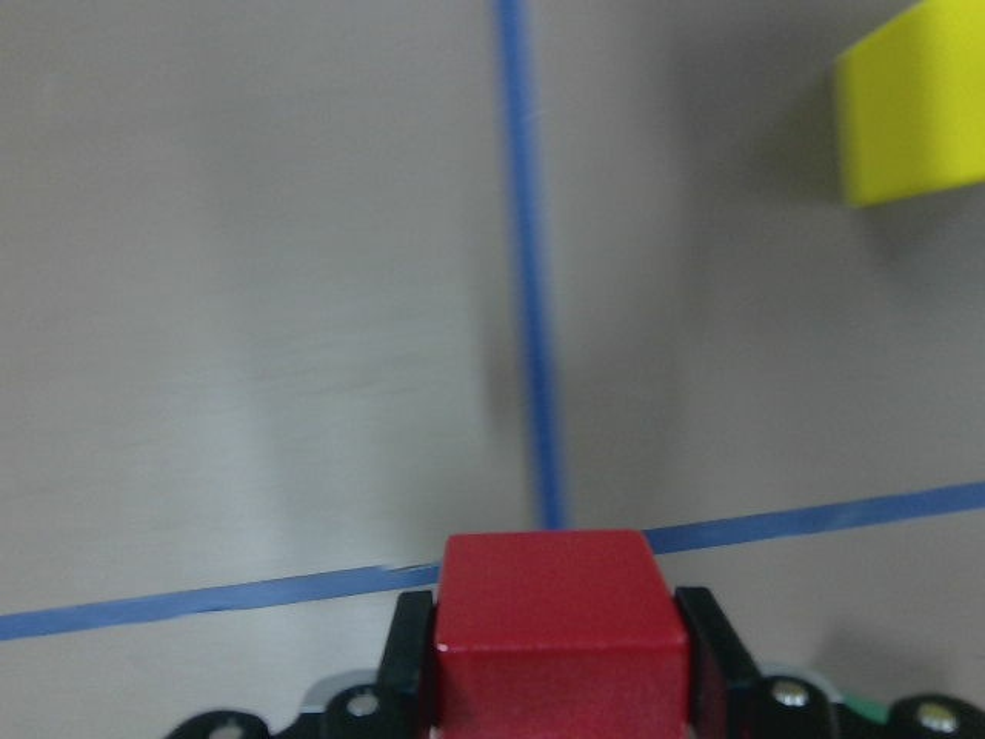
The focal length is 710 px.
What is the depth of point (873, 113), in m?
0.221
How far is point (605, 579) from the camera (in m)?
0.154
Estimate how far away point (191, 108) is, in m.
0.248
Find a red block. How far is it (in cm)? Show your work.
Position in the image: (562, 638)
Endpoints: (436, 635), (685, 635)
Size in pixels = 685 - 436 = 249 px
Real size ≈ 4.7 cm
Depth = focal length × real size / size in pixels = 710 × 4.7 / 249 = 13.4 cm
